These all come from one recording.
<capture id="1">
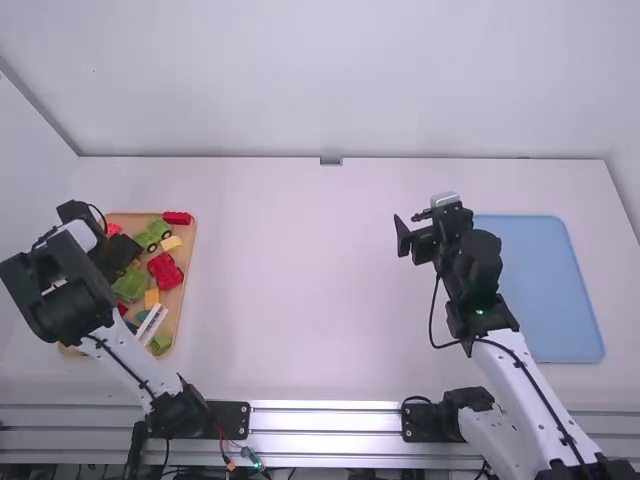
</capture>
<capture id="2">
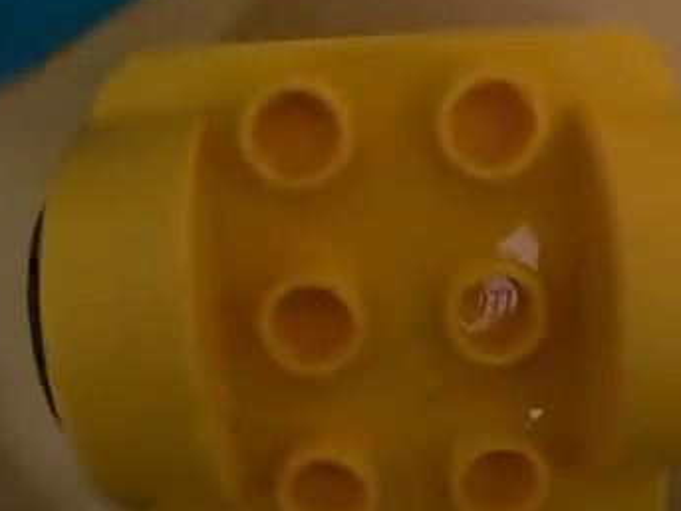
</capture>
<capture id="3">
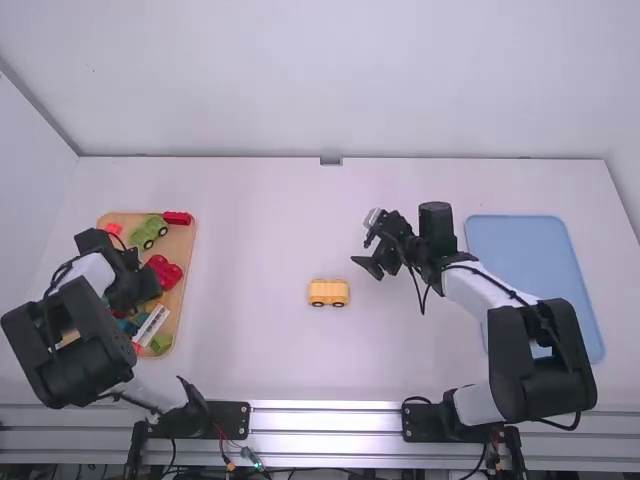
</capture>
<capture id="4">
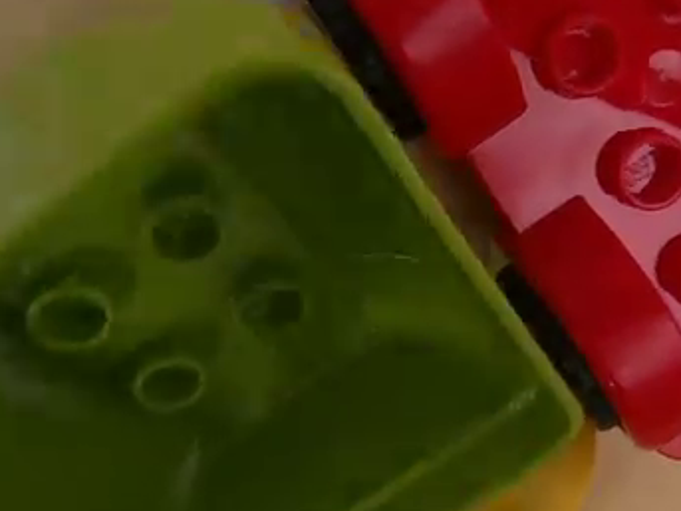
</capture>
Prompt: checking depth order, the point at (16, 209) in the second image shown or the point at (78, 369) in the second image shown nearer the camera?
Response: point at (78, 369) in the second image shown

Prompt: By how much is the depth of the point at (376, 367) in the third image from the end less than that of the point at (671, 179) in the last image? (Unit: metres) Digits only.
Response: 0.026

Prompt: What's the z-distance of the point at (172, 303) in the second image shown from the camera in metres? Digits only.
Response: 0.059

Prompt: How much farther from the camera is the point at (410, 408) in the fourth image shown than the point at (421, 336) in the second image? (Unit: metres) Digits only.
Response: 0.024

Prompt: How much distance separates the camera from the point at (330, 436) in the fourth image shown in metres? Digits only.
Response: 0.092

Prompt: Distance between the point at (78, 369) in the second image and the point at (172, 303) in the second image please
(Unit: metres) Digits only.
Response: 0.009

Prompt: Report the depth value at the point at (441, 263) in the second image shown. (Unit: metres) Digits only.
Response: 0.064

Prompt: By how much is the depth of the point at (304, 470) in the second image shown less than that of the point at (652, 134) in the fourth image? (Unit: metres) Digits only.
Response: 0.024

